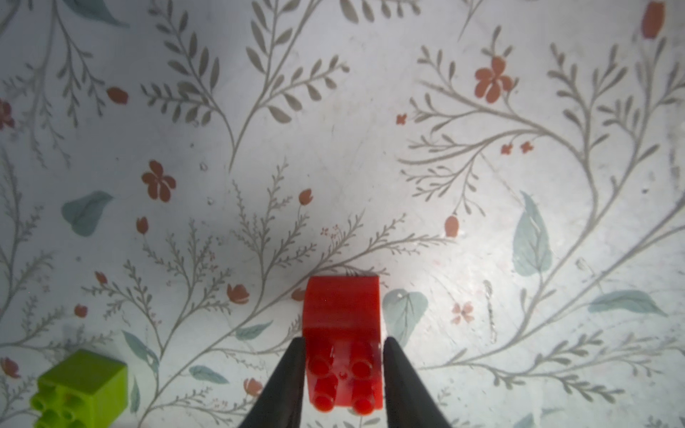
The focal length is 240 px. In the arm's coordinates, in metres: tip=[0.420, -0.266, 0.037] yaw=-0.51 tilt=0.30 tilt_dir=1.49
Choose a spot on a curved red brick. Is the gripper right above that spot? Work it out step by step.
Curved red brick: pixel (341, 307)
Going straight down, the gripper lands at: (341, 349)
Offset right in the picture ≈ -0.001 m
Offset up in the picture ≈ 0.016 m
Picture right, in the arm's axes = (cos(yaw), sin(yaw)) = (cos(-0.51), sin(-0.51)) = (0.873, -0.488)
Picture up, in the arm's axes = (-sin(yaw), cos(yaw)) = (0.488, 0.873)
Move = offset right × picture right + offset up × picture up = -0.001 × (0.873, -0.488) + 0.016 × (0.488, 0.873) = (0.007, 0.014) m
Target = tip + move = (0.420, -0.266) + (0.007, 0.014) = (0.427, -0.252) m
Length of the move = √(0.007² + 0.014²) = 0.016 m
Lined up (within 0.02 m)? 0.016 < 0.02, so yes
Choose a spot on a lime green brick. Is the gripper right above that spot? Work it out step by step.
Lime green brick: pixel (79, 389)
Going straight down, the gripper lands at: (341, 349)
Offset right in the picture ≈ -0.139 m
Offset up in the picture ≈ -0.040 m
Picture right, in the arm's axes = (cos(yaw), sin(yaw)) = (cos(-0.51), sin(-0.51)) = (0.873, -0.488)
Picture up, in the arm's axes = (-sin(yaw), cos(yaw)) = (0.488, 0.873)
Move = offset right × picture right + offset up × picture up = -0.139 × (0.873, -0.488) + (-0.040) × (0.488, 0.873) = (-0.141, 0.033) m
Target = tip + move = (0.420, -0.266) + (-0.141, 0.033) = (0.279, -0.233) m
Length of the move = √((-0.141)² + 0.033²) = 0.145 m
Lined up (within 0.02 m)? 0.145 ≥ 0.02, so no
